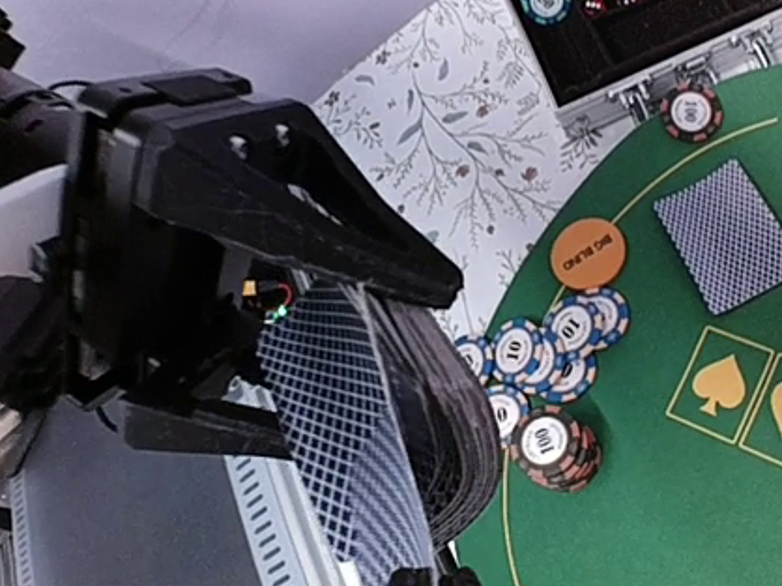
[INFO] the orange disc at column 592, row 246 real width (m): 0.047
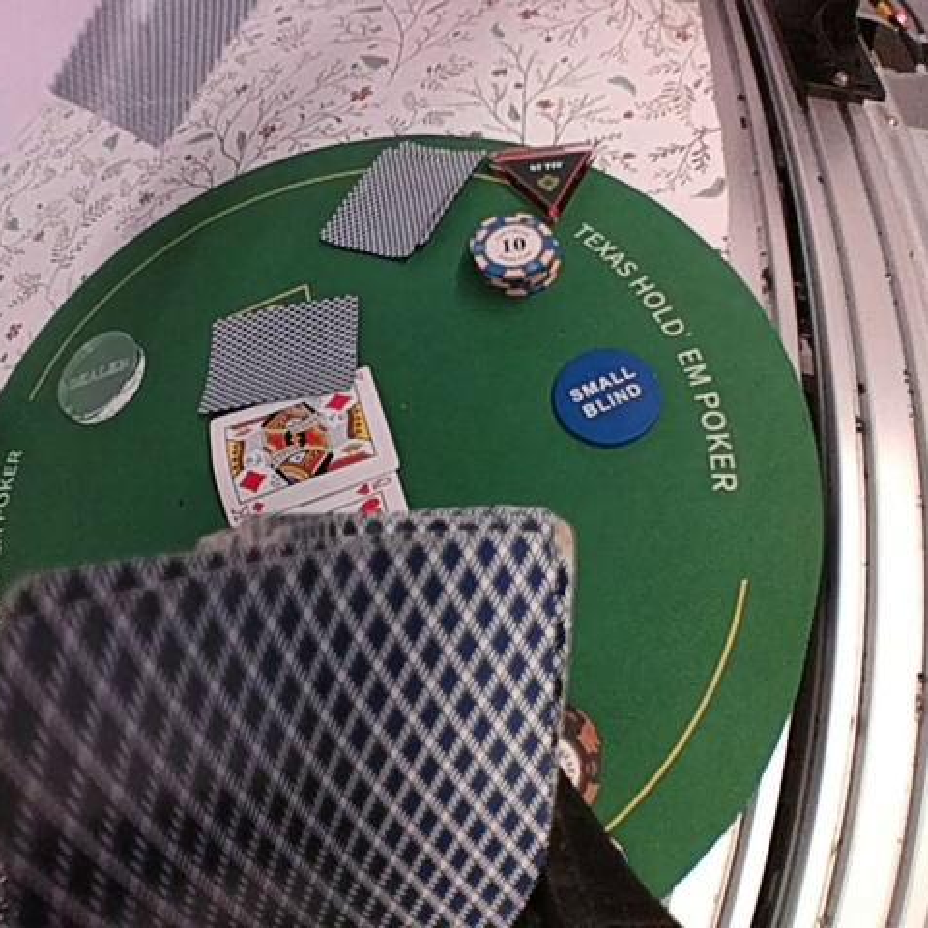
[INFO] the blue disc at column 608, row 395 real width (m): 0.048
